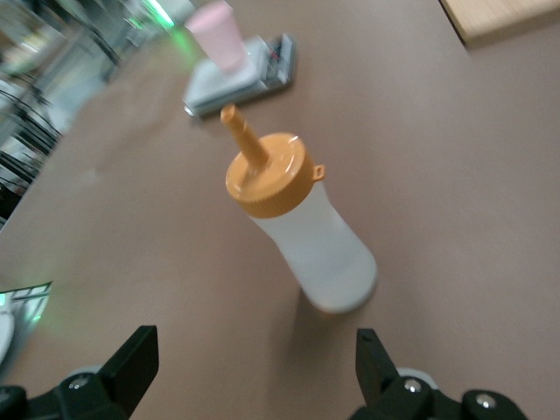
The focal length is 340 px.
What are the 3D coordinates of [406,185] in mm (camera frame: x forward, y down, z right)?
(339, -26, 125)

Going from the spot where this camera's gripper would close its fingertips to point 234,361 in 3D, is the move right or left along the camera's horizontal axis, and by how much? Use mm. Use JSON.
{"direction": "left", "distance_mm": 32}

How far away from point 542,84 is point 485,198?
155mm

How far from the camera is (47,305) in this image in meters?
0.472

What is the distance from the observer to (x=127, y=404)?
4.70 inches

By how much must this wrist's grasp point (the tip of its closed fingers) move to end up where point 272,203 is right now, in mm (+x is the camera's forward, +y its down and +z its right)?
(20, -64, 6)

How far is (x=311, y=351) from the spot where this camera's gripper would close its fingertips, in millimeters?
133

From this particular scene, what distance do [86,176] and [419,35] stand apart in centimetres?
63.9

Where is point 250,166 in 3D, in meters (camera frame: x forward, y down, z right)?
(0.192, -0.025, -0.018)

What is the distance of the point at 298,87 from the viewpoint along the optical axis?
1.742ft

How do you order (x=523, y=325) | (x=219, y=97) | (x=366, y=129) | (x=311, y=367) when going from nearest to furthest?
1. (x=523, y=325)
2. (x=311, y=367)
3. (x=366, y=129)
4. (x=219, y=97)

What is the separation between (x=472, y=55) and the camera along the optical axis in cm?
41.3

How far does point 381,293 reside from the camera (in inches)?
11.18

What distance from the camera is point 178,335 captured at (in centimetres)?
34.6

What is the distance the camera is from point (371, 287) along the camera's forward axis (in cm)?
28.5

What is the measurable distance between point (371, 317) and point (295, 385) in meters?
0.082

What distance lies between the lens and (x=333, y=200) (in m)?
0.367

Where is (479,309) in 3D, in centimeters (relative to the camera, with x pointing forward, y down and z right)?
(24.7, 7.2, 14.5)

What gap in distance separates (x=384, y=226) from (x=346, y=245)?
9.1cm

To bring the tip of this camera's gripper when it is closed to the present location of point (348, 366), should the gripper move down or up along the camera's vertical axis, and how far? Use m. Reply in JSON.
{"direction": "down", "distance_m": 0.060}

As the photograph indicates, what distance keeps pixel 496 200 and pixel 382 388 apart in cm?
24.5

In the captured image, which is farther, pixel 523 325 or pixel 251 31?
pixel 251 31

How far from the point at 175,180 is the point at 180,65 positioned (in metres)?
0.427

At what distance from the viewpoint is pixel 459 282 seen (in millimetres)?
264

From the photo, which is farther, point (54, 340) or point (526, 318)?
point (54, 340)

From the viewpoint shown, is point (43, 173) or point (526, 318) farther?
point (43, 173)

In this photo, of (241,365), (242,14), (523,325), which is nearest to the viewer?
(523,325)
